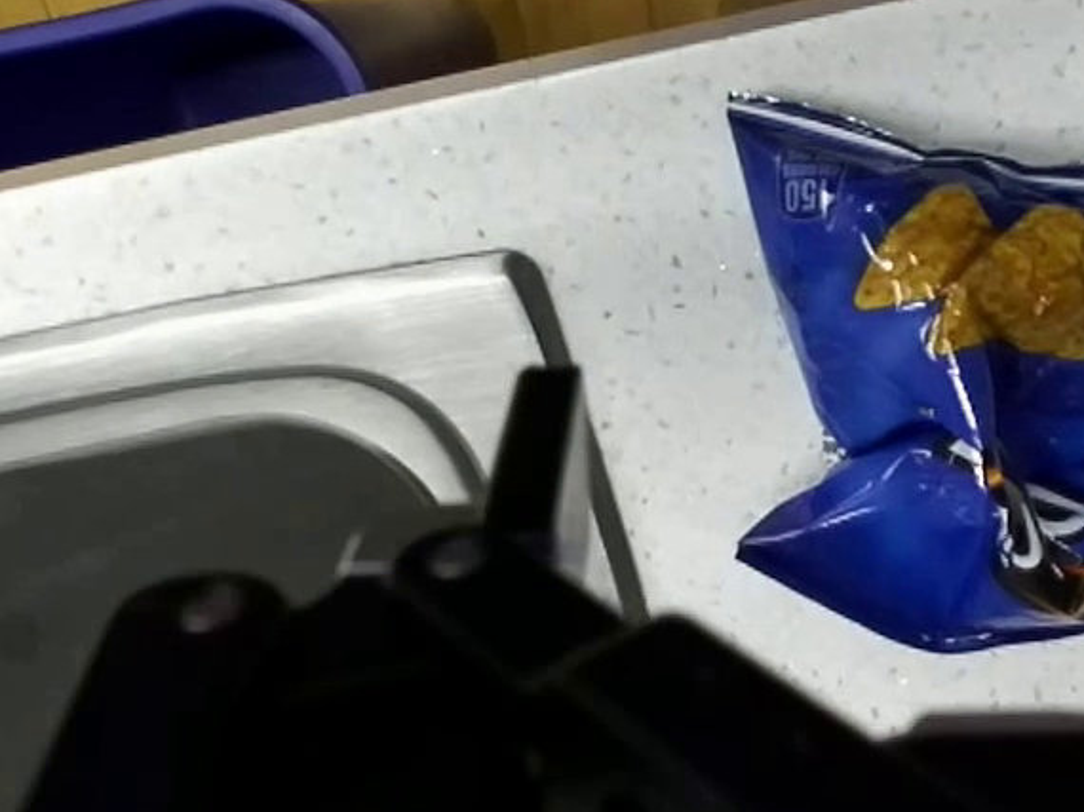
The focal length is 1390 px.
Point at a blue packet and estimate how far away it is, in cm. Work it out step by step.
Position in the image: (1001, 291)
Edge pixels: (981, 646), (1021, 165)
Size in pixels = √((1021 - 981)² + (646 - 165)²) = 483 px
Actual size ≈ 11.3 cm
Depth = focal length × actual size / size in pixels = 1390 × 11.3 / 483 = 32.5 cm
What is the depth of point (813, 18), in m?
0.348
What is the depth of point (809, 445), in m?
0.385
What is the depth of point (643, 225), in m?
0.366
